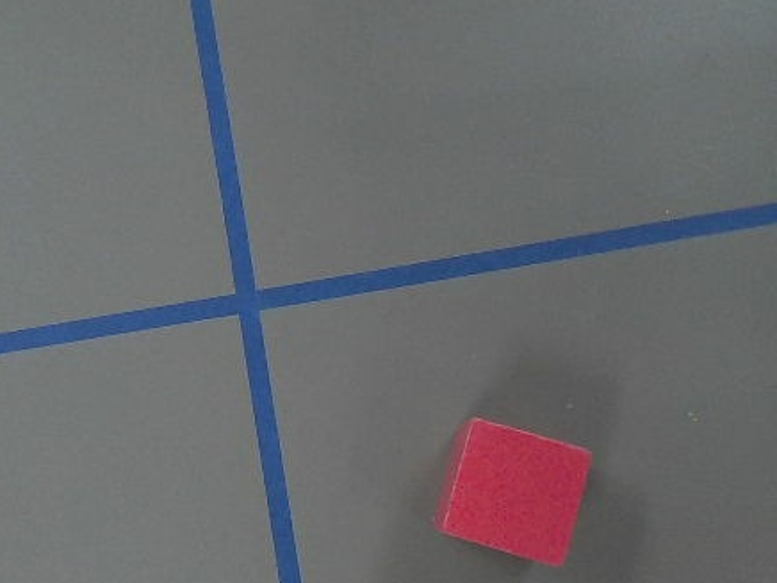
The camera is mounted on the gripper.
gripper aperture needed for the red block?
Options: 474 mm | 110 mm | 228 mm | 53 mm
53 mm

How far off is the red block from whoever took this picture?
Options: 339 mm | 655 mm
339 mm

